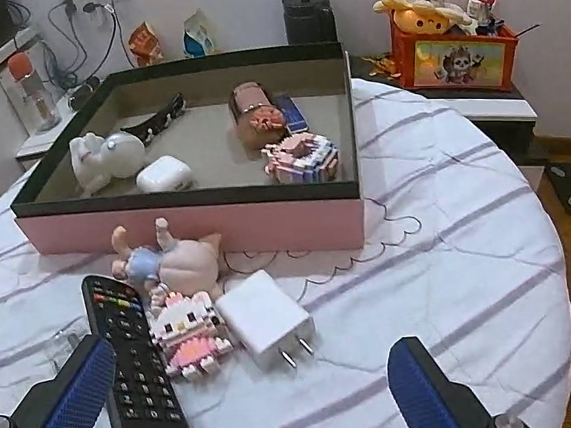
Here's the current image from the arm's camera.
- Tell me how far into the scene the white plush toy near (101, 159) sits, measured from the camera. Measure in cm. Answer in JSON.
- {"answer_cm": 36.0}
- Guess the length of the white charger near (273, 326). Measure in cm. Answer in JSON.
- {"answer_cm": 5.5}
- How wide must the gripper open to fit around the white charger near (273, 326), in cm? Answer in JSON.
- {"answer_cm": 4.0}
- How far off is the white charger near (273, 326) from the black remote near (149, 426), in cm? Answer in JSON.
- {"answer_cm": 8.9}
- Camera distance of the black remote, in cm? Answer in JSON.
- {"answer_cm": 18.9}
